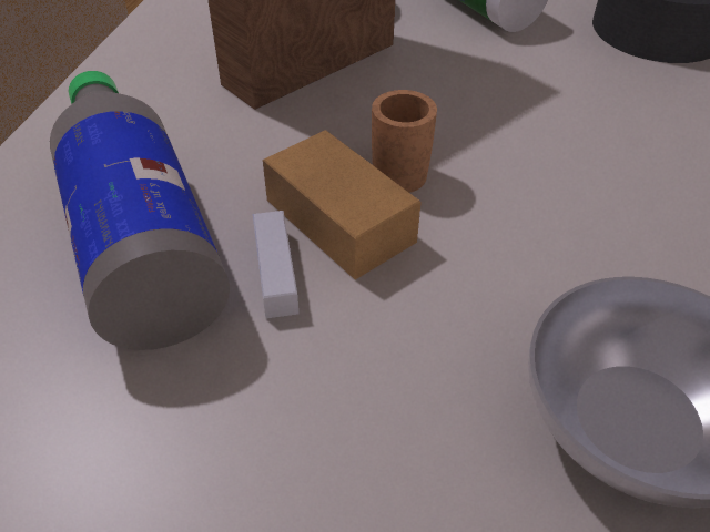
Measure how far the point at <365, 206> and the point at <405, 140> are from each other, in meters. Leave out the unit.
0.054
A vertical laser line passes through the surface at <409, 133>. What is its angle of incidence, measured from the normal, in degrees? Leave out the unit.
90
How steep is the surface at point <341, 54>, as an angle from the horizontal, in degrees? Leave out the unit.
90
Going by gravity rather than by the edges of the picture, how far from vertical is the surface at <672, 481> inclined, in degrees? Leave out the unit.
58
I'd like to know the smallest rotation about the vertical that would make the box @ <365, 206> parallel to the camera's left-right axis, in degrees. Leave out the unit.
51
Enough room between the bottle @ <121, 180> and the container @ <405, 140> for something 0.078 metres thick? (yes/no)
yes
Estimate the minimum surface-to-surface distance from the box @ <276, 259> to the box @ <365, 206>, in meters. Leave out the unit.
0.007
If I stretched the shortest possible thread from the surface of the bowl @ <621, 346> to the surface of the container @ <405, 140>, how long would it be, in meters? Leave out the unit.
0.131
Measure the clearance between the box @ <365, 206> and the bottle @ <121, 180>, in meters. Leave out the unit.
0.046
